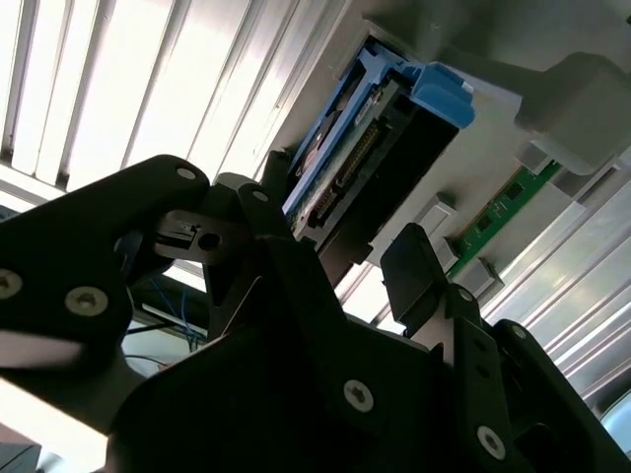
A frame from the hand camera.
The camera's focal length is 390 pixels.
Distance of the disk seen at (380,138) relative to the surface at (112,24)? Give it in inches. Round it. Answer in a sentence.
The direct distance between the surface at (112,24) and the disk seen at (380,138) works out to 8 in.
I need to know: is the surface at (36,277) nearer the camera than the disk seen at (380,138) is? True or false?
true
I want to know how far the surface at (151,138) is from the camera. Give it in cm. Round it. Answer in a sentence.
Relative to the camera, the surface at (151,138) sits at a depth of 27 cm.
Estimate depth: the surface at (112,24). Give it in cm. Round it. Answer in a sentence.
Seen from the camera, the surface at (112,24) lies at a depth of 23 cm.
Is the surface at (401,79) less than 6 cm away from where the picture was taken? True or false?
false
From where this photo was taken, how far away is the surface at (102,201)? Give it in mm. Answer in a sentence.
From where the picture was taken, the surface at (102,201) is about 82 mm away.
